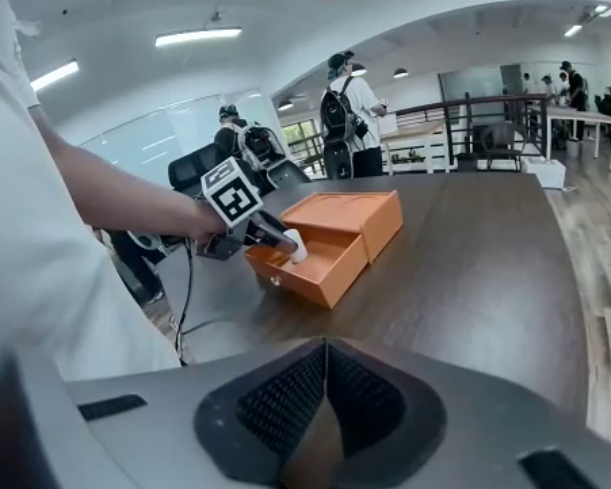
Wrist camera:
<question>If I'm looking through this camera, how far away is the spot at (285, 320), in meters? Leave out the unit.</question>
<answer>0.322</answer>
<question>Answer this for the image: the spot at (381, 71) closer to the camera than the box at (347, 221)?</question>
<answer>no</answer>
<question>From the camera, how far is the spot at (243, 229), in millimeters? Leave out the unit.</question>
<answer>330</answer>
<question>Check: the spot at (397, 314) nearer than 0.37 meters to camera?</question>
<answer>yes</answer>
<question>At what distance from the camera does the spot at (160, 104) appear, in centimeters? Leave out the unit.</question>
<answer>270.2</answer>
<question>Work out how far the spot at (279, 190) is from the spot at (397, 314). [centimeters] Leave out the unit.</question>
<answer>105.5</answer>
